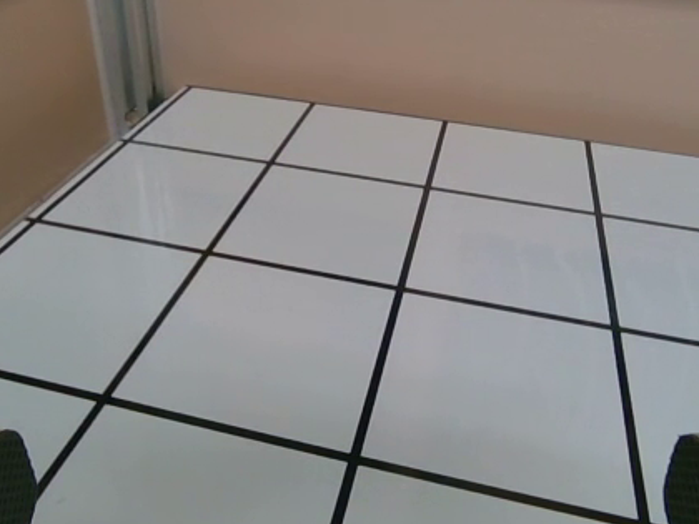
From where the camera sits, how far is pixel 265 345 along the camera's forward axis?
285 millimetres

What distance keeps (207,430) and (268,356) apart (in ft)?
0.14

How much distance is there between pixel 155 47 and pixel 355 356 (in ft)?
1.12

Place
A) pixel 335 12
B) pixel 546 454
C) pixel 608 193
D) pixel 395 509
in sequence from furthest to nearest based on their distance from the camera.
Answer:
1. pixel 335 12
2. pixel 608 193
3. pixel 546 454
4. pixel 395 509

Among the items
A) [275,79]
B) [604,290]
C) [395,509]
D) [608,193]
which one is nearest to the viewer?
[395,509]

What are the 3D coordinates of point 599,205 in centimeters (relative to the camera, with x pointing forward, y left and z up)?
(39.0, -14.8, 3.4)

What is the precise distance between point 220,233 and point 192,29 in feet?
0.74

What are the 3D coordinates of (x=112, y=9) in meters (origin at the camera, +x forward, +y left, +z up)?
(0.461, 0.171, 0.183)

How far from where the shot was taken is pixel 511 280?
0.33 meters

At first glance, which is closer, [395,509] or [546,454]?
[395,509]

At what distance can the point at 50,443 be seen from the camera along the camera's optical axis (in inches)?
9.44

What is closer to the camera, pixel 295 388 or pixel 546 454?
pixel 546 454

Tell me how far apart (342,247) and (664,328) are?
158 mm

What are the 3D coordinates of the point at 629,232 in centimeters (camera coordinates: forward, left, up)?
(36.8, -15.6, 1.7)

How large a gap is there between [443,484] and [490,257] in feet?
0.46

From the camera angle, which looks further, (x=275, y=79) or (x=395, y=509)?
(x=275, y=79)

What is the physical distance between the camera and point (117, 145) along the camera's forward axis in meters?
0.42

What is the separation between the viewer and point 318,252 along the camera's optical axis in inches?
13.40

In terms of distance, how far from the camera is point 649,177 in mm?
420

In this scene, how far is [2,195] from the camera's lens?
1.259ft

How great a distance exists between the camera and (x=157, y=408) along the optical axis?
25.5cm

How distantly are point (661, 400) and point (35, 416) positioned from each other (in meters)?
0.24

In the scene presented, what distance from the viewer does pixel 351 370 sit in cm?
27.6
